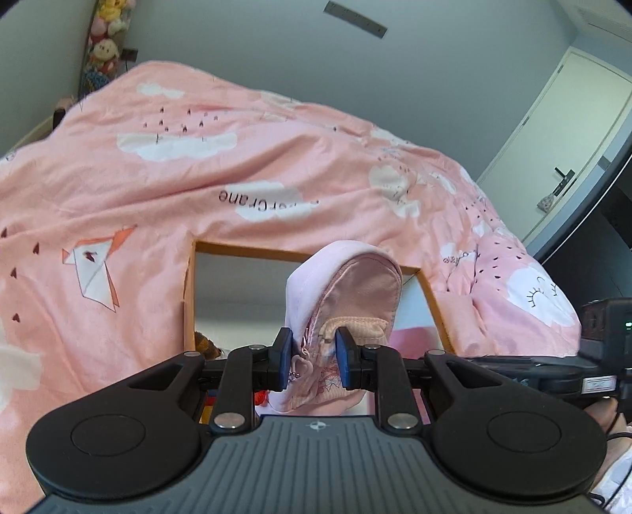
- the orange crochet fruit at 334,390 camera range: Not in view.
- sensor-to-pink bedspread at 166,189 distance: 15 in.
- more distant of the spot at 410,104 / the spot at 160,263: The spot at 410,104.
